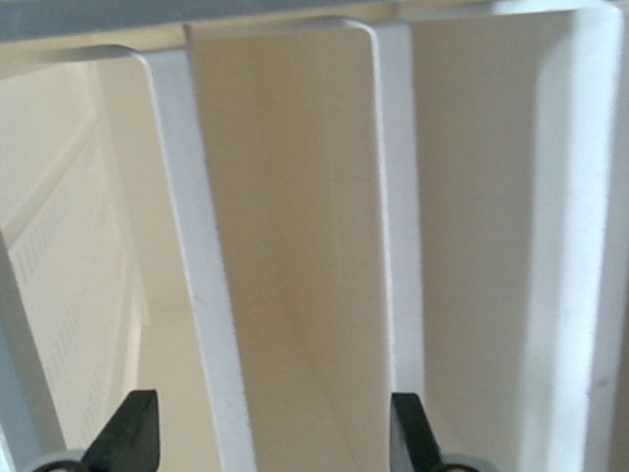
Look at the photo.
* **the surface at (x=601, y=92) depth value:** 0.183 m
* **larger camera distance the surface at (x=437, y=378) or the surface at (x=505, y=287):** The surface at (x=437, y=378)
* **the surface at (x=626, y=158) depth from viewpoint:** 0.185 m
* **the surface at (x=536, y=363) range from camera:** 0.242 m
